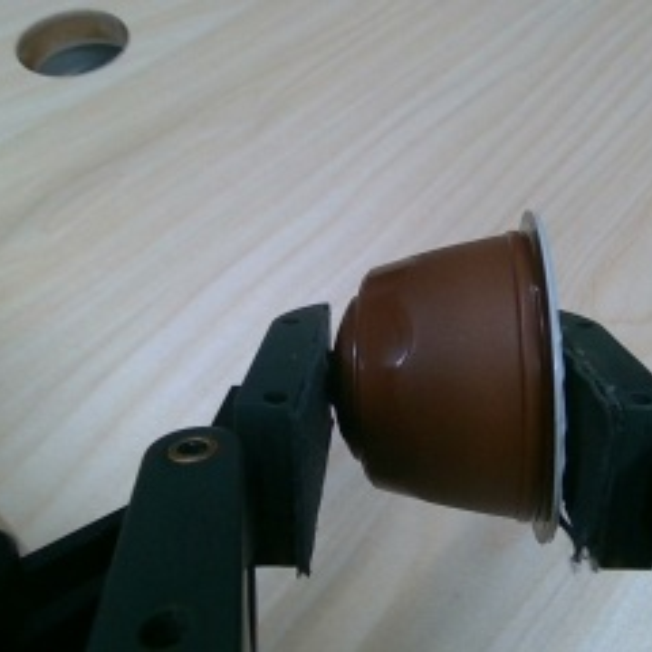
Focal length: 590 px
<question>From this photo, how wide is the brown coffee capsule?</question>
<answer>~0.032 meters</answer>
